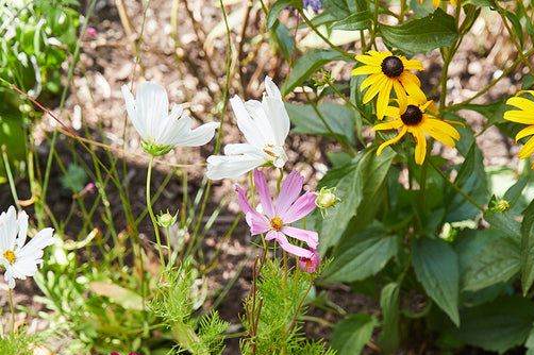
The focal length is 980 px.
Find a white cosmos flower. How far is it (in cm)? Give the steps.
Location: (256, 134)
Endpoints: (220, 179), (281, 94)
Span in pixels = √((281 − 220)² + (179 − 94)²) = 105 px
Actual span ≈ 6.9 cm
Distance = focal length × actual span ÷ span in pixels = 980 × 6.9 ÷ 105 = 64.4 cm
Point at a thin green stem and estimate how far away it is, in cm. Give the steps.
Location: (151, 212)
Endpoints: (151, 155), (163, 267)
Span in pixels = √((163 − 151)² + (267 − 155)²) = 113 px
Actual span ≈ 7.2 cm
Distance = focal length × actual span ÷ span in pixels = 980 × 7.2 ÷ 113 = 62.4 cm
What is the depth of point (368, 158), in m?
0.85
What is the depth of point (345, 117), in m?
1.00
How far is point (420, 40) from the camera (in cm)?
78.0
